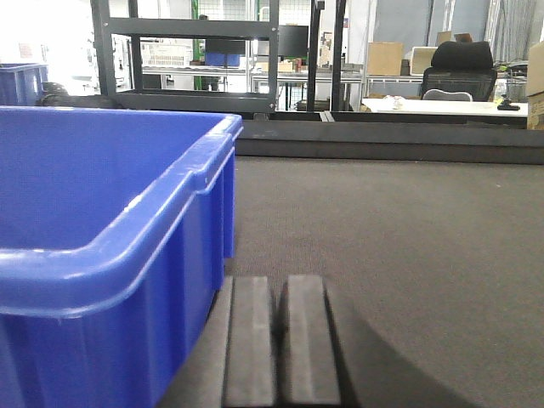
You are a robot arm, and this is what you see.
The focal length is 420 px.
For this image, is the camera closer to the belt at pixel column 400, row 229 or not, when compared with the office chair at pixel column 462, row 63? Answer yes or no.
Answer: yes
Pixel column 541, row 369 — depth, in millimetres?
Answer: about 339 mm
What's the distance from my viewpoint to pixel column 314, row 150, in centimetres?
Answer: about 100.0 cm
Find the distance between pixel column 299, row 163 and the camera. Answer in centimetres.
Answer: about 95.1 cm
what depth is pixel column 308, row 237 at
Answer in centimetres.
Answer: about 57.3 cm
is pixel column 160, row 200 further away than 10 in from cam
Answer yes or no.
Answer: no
